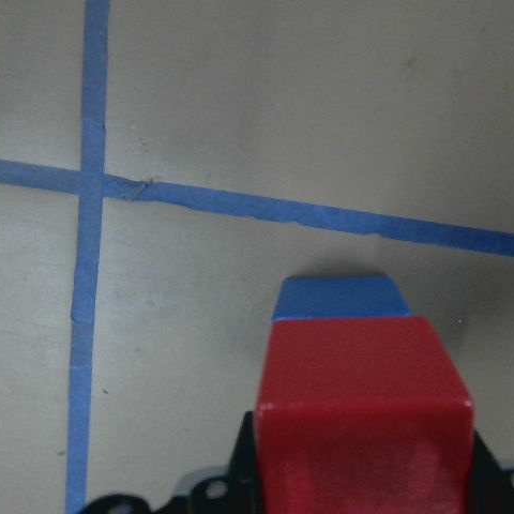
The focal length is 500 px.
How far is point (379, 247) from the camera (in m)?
0.216
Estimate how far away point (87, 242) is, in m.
0.216
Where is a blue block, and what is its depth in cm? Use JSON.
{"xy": [341, 298], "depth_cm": 19.0}
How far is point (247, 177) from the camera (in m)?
0.209
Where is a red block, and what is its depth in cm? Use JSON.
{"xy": [362, 396], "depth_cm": 11.4}
